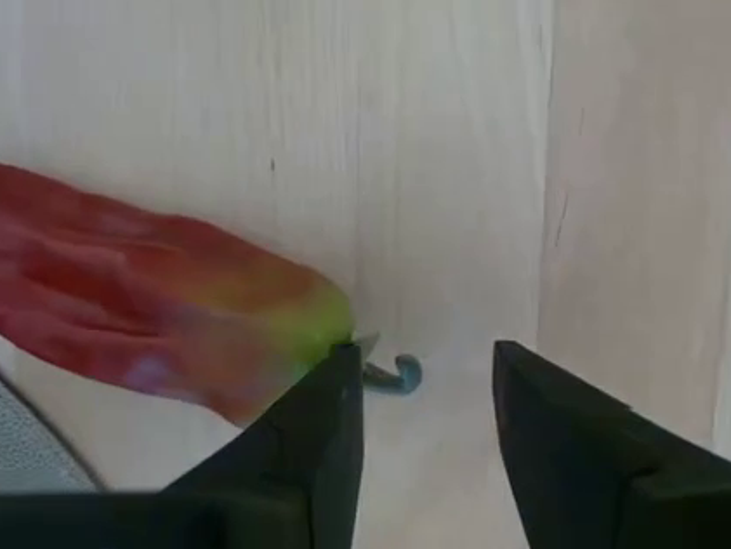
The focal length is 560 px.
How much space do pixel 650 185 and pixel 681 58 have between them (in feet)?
0.101

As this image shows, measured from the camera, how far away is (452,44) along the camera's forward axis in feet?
0.450

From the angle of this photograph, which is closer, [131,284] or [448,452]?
[131,284]

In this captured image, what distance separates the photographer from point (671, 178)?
0.446ft

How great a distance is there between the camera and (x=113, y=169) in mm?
147

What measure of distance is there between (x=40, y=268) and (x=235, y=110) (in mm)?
59

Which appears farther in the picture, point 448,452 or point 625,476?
point 448,452

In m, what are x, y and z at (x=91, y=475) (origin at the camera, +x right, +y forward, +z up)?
(-0.076, 0.156, -0.056)

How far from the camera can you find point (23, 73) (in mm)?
146

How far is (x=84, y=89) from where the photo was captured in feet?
0.476

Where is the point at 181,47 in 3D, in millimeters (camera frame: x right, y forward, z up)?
(-46, 142, 57)

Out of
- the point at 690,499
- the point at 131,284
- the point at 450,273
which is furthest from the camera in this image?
the point at 450,273

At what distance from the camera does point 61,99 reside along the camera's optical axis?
0.479 ft

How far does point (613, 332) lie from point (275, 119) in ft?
0.331

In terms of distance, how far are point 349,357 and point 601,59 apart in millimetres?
97

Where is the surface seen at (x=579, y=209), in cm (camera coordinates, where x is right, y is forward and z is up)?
(5.3, 13.8, 1.6)

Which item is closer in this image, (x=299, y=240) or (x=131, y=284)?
(x=131, y=284)

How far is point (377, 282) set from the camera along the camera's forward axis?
0.473 feet

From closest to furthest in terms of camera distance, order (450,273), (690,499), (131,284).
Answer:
(690,499) → (131,284) → (450,273)

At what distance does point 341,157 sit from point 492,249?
0.044 m

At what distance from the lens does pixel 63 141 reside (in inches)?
5.79

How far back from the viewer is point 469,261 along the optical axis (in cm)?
14.2

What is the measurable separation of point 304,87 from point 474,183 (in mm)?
49
